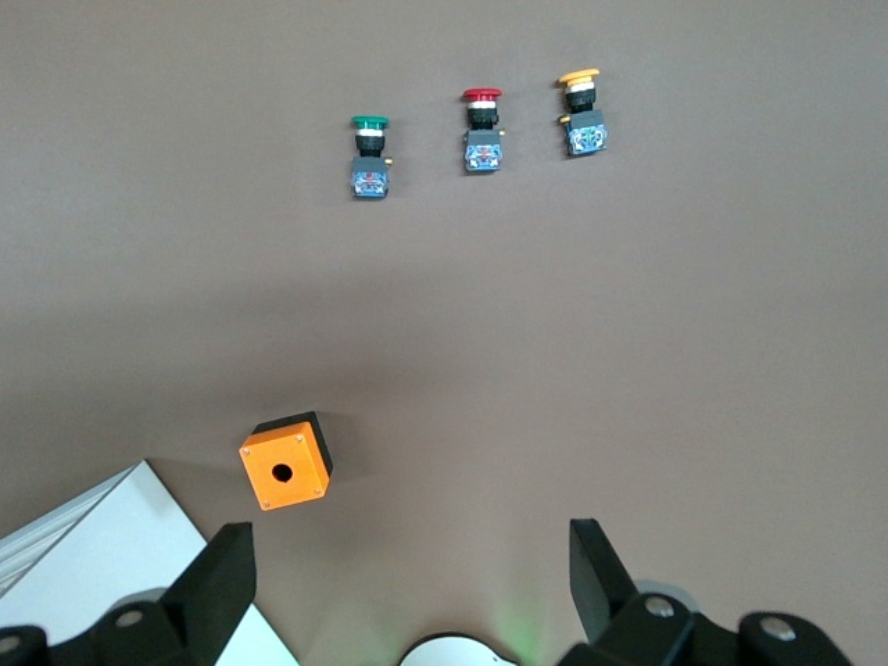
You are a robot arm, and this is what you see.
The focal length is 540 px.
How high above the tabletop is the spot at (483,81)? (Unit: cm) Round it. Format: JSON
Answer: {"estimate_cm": 0}
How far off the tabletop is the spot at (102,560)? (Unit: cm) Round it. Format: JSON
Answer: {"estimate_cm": 14}
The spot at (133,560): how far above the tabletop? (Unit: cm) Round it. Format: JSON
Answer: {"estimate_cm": 11}
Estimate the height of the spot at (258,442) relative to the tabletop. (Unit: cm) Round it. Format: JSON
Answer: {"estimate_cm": 6}
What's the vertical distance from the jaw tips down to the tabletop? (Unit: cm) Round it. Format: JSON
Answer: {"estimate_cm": 44}
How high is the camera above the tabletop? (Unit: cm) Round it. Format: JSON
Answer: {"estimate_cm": 58}
